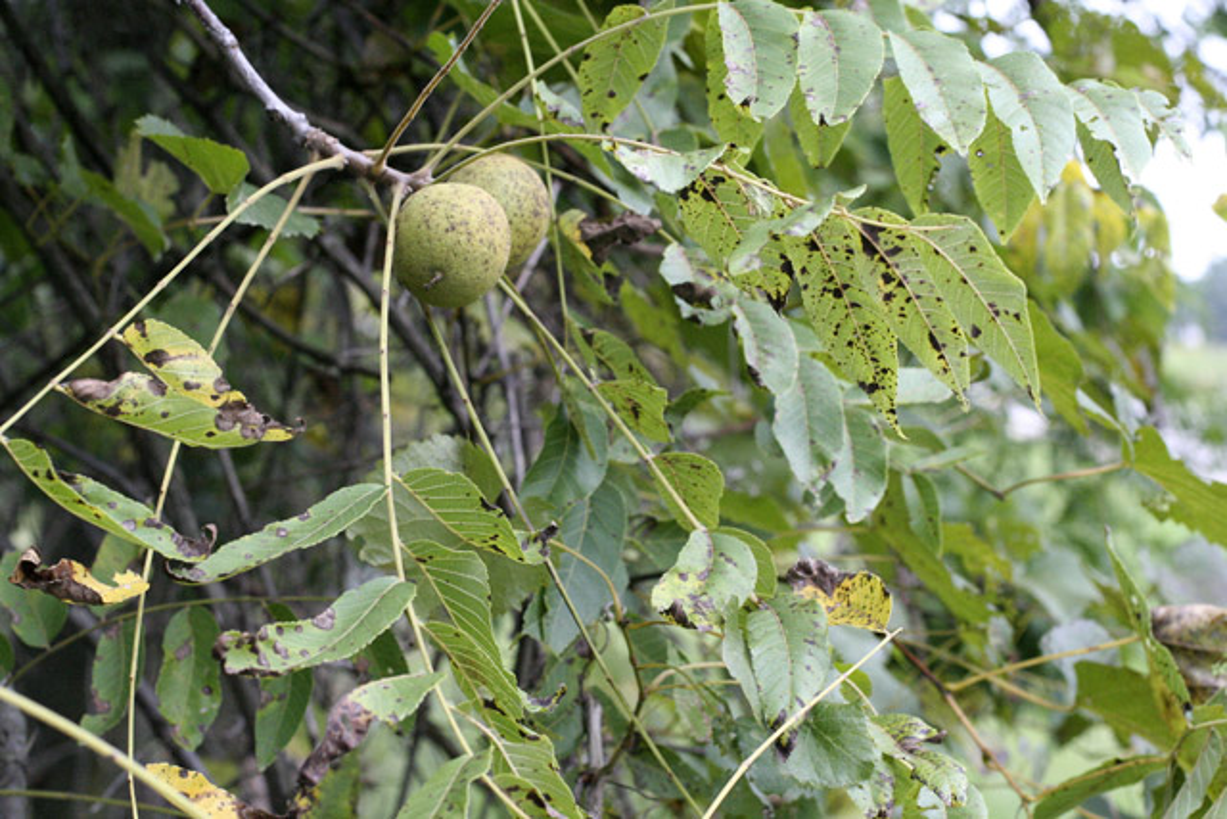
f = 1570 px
Please, the length of the leaf with holes at pixel x=284, y=536? Use cm. Reply in plain English. -> Best guess, 8.7 centimeters.
Depth estimate for the leaf with holes at pixel x=284, y=536, please. Use cm. Reply in plain English. -> It's roughly 60.7 centimeters from the lens.
Work out how far the yellowing leaf at pixel x=73, y=582 is from the camera's viewpoint. Use cm. Reply in plain English. -> Estimated at 59.3 centimeters.
In the real world, how long is the green leaflet at pixel x=175, y=413? Use cm. Reply in plain English. -> Looks like 9.3 centimeters.
What would a ruler say the pair of walnuts is, lengthwise? Use cm. Reply in plain English. -> around 7.8 centimeters
